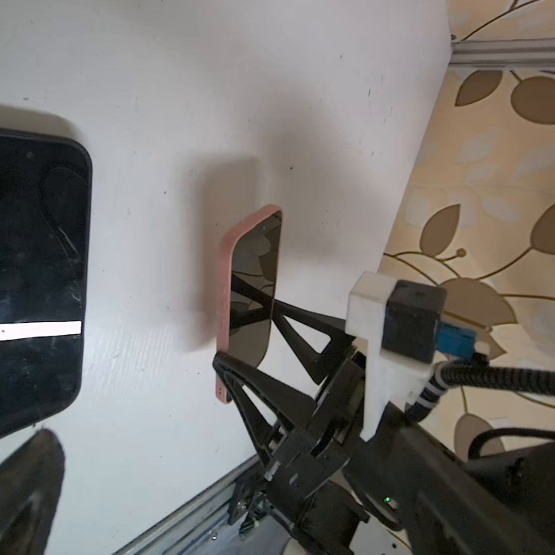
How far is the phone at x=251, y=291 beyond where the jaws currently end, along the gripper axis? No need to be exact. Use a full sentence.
The along-axis distance from the fingertips to the phone at x=251, y=291 works out to 0.16 m.
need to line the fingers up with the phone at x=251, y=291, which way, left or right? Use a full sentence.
In this image, the phone at x=251, y=291 sits on the gripper's right.
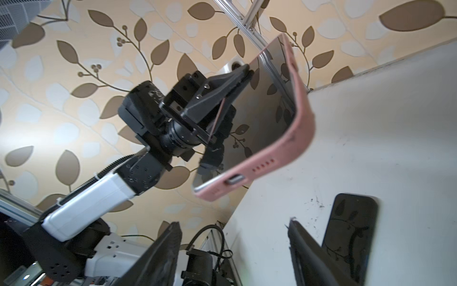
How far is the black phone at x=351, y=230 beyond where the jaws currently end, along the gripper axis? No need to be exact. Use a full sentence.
The along-axis distance from the fingertips to the black phone at x=351, y=230 works out to 0.12 m.
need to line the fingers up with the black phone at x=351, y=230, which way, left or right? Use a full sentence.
In this image, the black phone at x=351, y=230 sits on the gripper's right.
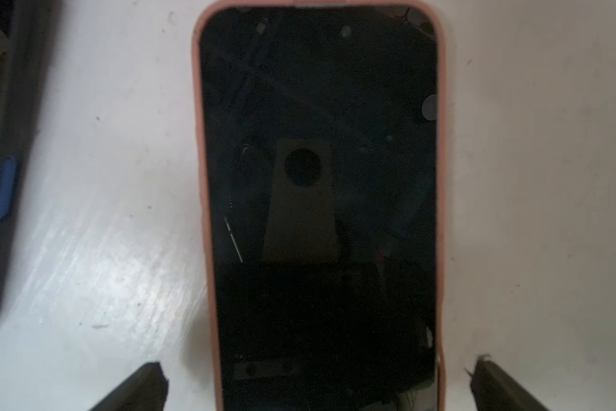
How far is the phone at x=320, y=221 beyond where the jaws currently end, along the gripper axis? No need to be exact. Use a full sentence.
The along-axis distance from the fingertips to the phone at x=320, y=221 works out to 0.03 m.
